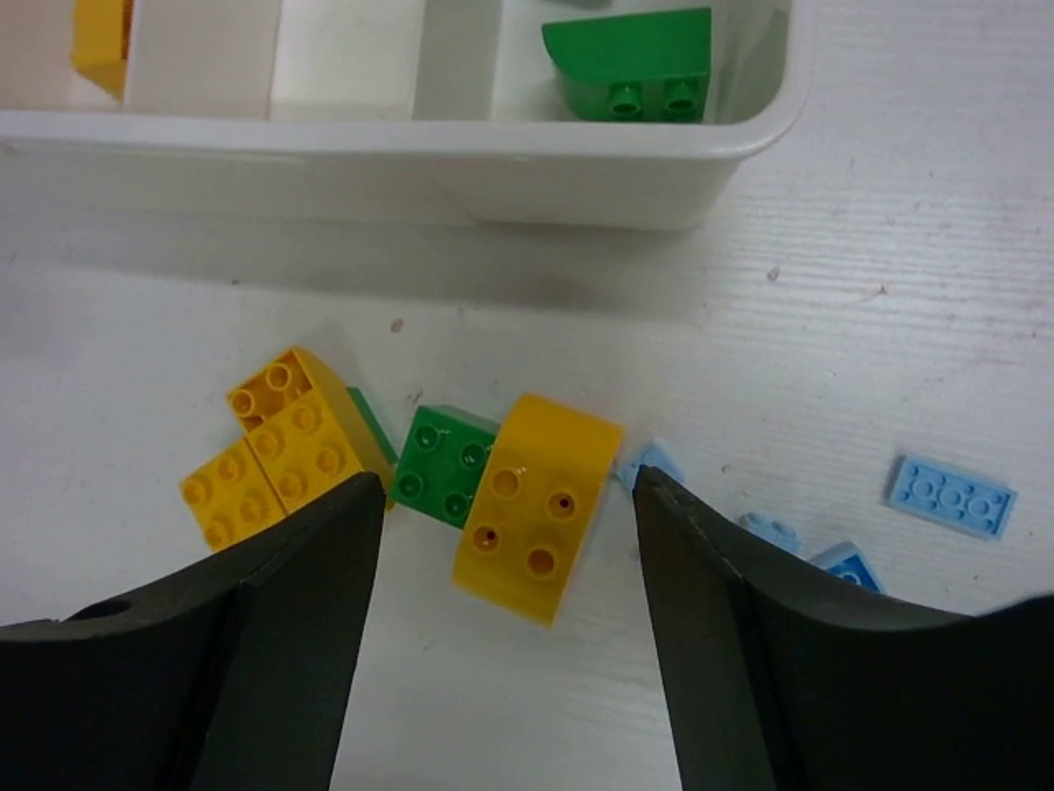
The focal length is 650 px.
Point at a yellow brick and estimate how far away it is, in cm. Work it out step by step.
Location: (308, 435)
Edge pixels: (260, 464), (356, 409)
Size in the image = √((356 - 260)² + (464 - 409)²) = 111 px
Physical size ≈ 3.5 cm
Distance = focal length · physical size / size in the image = 650 · 3.5 / 111 = 20.5 cm
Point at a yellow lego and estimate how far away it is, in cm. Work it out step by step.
Location: (554, 452)
Edge pixels: (498, 603), (570, 408)
Size in the image = √((570 - 498)² + (603 - 408)²) = 208 px
Physical size ≈ 5.8 cm
Distance = focal length · physical size / size in the image = 650 · 5.8 / 208 = 18.1 cm
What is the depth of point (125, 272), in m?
0.261
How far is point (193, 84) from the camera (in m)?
0.201
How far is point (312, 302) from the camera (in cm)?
24.2
